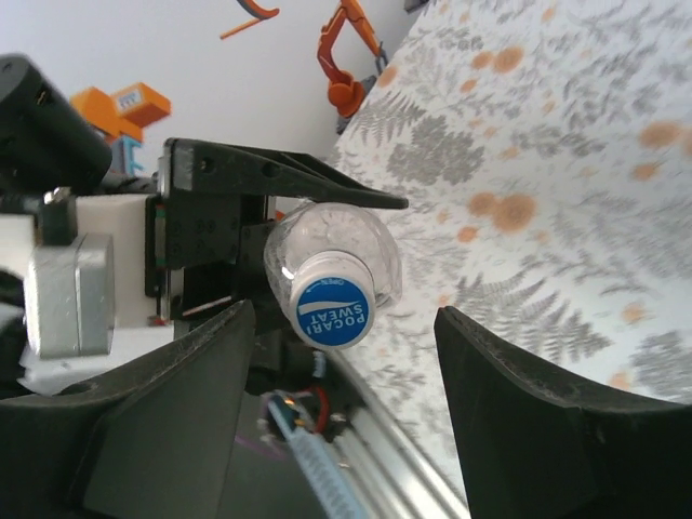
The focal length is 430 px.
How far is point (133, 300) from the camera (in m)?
0.197
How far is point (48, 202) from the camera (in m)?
0.145
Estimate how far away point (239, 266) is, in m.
0.244
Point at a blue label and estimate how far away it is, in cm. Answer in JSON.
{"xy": [332, 310], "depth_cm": 14.2}
